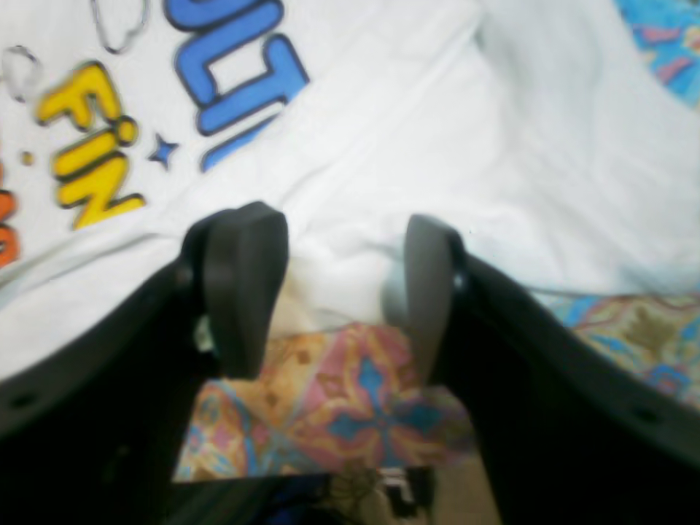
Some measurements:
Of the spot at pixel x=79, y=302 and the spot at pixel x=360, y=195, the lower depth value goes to the spot at pixel x=360, y=195.
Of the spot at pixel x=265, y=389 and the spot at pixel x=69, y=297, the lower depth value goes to the spot at pixel x=265, y=389.
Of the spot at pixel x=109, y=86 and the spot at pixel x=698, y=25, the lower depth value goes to the spot at pixel x=698, y=25.
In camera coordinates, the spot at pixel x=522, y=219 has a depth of 18.3 cm.
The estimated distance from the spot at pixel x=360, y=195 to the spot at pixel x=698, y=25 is 15.3 cm.
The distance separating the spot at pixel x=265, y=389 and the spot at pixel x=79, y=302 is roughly 14.6 cm.
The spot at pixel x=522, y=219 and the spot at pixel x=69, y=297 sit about 28.3 cm from each other.
